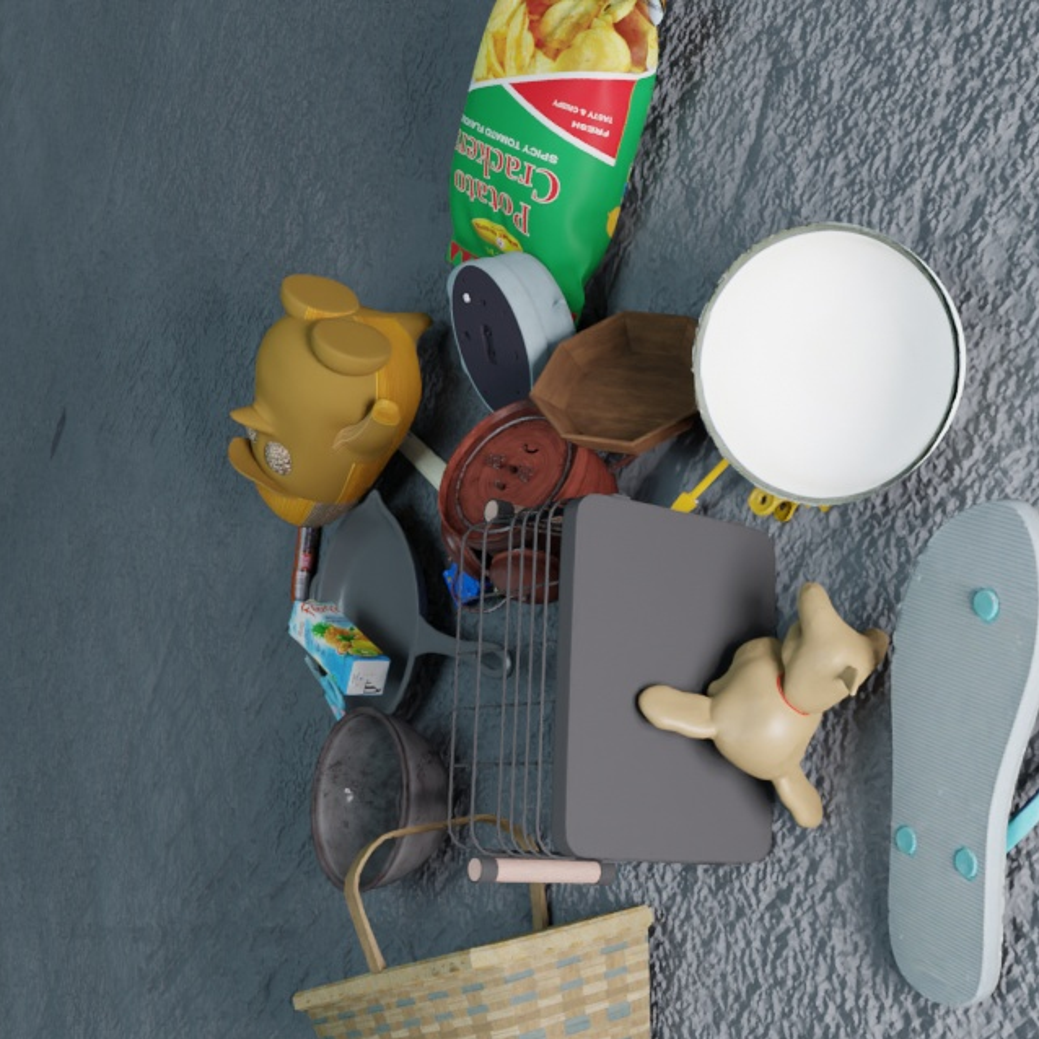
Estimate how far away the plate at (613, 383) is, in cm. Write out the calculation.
Endpoints: (530, 394), (695, 394)
Actual size ≈ 11.0 cm
Apparent size = 695 − 530 = 165 px
Focal length ≈ 1490 px
Depth = focal length × actual size ÷ apparent size = 1490 × 11.0 ÷ 165 = 99.3 cm
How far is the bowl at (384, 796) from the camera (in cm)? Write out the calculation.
Endpoints: (368, 708), (368, 890)
Actual size ≈ 14.5 cm
Apparent size = 890 − 708 = 182 px
Depth = focal length × actual size ÷ apparent size = 1490 × 14.5 ÷ 182 = 118.7 cm
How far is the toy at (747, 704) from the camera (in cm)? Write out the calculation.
Endpoints: (639, 693), (823, 818)
Actual size ≈ 12.6 cm
Apparent size = √((823 − 639)² + (818 − 693)²) = 222 px
Depth = focal length × actual size ÷ apparent size = 1490 × 12.6 ÷ 222 = 84.6 cm
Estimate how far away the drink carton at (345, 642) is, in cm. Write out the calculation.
Endpoints: (295, 602), (382, 692)
Actual size ≈ 10.4 cm
Apparent size = √((382 − 295)² + (692 − 602)²) = 125 px
Depth = focal length × actual size ÷ apparent size = 1490 × 10.4 ÷ 125 = 124.0 cm
